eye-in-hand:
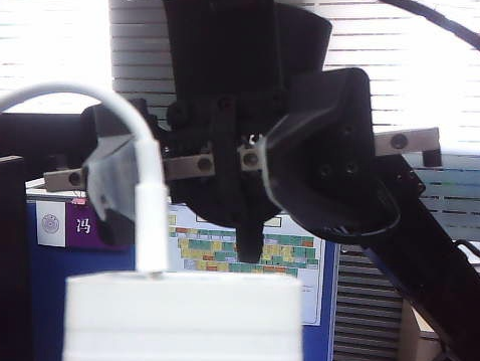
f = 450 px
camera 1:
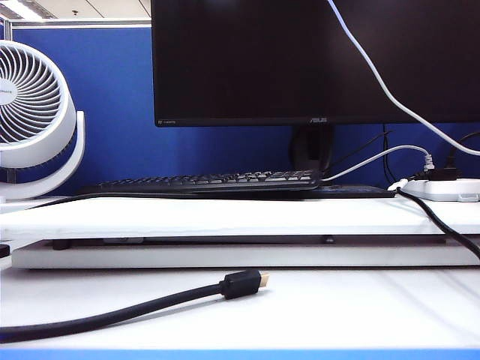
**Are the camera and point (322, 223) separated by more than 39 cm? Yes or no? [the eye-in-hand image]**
no

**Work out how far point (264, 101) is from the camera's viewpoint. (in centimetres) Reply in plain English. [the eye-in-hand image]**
Its depth is about 21.9 cm.

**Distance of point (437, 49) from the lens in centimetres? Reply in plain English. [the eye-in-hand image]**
It's 143.2 cm away.

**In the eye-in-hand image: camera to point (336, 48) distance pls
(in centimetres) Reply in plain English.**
It's roughly 147.5 cm from the lens.

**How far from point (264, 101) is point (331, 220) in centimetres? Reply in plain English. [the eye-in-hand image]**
I get 7.2 cm.

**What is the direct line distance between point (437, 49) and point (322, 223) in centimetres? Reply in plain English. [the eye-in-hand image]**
Around 144.2 cm, point to point.

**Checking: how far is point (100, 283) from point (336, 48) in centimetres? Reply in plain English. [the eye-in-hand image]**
Straight line: 149.4 cm.

